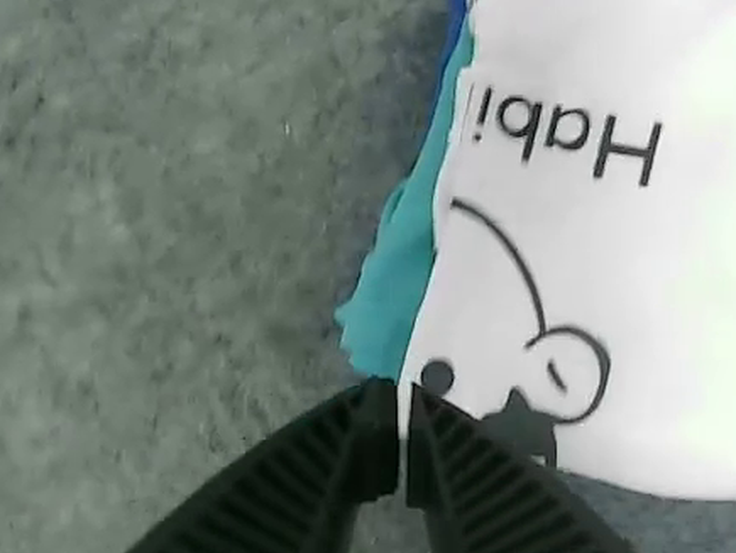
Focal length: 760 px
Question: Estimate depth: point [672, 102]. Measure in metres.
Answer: 0.21 metres

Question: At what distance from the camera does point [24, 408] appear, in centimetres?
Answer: 28 centimetres

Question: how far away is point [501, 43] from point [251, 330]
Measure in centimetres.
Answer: 13 centimetres

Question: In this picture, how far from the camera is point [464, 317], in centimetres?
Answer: 22 centimetres

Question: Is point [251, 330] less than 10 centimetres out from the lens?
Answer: no

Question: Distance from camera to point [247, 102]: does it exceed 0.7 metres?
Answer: no

